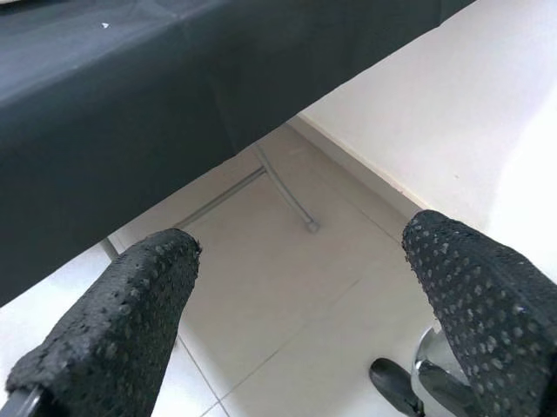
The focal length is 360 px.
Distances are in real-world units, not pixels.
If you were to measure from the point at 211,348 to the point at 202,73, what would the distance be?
720mm

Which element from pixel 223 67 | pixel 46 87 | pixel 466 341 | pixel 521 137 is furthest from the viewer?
pixel 521 137

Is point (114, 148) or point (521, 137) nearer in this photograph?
point (114, 148)

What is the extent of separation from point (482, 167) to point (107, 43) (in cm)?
66.9

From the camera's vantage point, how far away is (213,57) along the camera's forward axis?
247 millimetres

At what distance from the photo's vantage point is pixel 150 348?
0.230 ft

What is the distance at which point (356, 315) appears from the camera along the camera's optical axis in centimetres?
81.6

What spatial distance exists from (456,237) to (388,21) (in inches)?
11.89

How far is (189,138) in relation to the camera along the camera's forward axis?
0.895 feet

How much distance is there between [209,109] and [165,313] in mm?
216

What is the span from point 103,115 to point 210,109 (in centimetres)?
7.6

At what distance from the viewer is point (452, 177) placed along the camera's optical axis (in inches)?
29.37

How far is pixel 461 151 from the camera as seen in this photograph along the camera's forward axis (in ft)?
2.256

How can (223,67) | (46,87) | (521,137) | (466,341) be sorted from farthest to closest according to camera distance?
(521,137), (223,67), (46,87), (466,341)

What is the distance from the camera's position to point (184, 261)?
0.090 meters

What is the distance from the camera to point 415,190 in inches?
33.81

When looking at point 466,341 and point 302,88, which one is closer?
point 466,341

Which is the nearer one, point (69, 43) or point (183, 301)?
point (183, 301)

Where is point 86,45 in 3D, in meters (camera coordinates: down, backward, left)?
(-0.104, -0.224, 0.126)

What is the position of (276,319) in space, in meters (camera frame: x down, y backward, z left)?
(0.267, -0.831, 0.013)

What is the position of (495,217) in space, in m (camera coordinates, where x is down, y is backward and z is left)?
(0.023, -0.713, -0.435)

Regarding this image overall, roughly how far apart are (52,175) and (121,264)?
20.0 centimetres

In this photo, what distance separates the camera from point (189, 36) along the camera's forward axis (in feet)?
0.765
